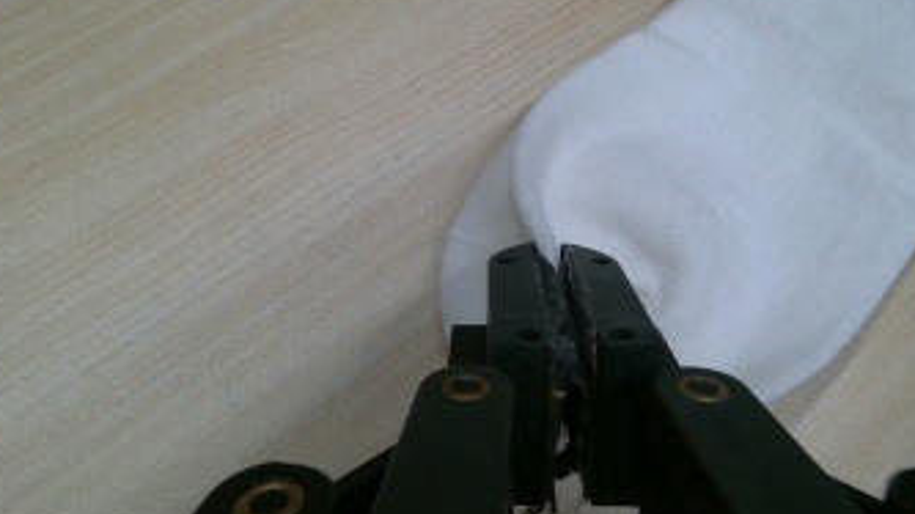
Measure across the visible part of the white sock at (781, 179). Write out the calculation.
Physical size ≈ 8.5 cm
Opposite edges: (619, 44), (897, 277)
Apparent size = √((897 - 619)² + (277 - 44)²) = 363 px
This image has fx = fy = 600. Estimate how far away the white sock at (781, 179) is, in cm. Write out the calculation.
Distance from the camera = focal length · physical size / apparent size = 600 · 8.5 / 363 = 14.0 cm
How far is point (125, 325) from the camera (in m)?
0.112
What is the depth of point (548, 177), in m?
0.114
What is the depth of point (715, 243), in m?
0.116
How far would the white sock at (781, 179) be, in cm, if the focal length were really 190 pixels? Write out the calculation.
Distance from the camera = focal length · physical size / apparent size = 190 · 8.5 / 363 = 4.4 cm
